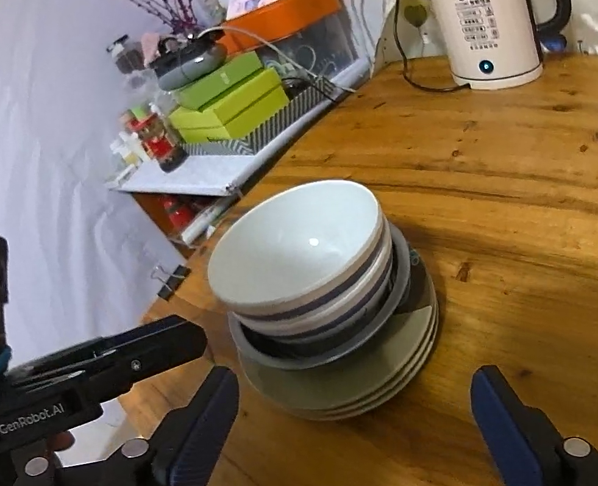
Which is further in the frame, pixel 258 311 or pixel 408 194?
pixel 408 194

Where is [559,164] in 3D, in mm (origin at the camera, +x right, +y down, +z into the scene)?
(245, -81, 290)

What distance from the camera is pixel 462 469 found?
166 millimetres

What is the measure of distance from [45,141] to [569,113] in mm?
1262

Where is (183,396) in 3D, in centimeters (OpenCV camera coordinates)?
(-11.0, 13.7, 31.2)

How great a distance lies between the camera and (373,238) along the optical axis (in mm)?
189

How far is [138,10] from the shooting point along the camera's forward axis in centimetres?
98.2

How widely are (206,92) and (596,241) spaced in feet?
2.061

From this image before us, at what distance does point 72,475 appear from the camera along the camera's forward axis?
0.068 metres

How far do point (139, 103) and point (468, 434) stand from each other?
115.5cm

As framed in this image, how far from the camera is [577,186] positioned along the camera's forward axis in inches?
10.30

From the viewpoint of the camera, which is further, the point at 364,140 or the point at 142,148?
the point at 142,148

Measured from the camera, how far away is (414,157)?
403mm

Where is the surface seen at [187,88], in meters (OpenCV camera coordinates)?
(-0.221, -0.297, 0.659)

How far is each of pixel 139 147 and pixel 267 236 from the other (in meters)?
0.955

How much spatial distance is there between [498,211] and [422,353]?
0.154 metres

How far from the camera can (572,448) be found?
59 mm

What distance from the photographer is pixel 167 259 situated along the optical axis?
4.200 feet

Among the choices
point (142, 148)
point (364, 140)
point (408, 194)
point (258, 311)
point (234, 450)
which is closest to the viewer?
point (258, 311)

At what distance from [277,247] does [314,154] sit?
0.298m

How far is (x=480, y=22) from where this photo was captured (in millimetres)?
388

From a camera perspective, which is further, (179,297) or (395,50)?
(395,50)

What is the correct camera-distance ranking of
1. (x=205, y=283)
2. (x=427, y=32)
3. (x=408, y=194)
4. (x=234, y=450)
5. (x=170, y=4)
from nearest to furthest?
1. (x=234, y=450)
2. (x=408, y=194)
3. (x=205, y=283)
4. (x=427, y=32)
5. (x=170, y=4)
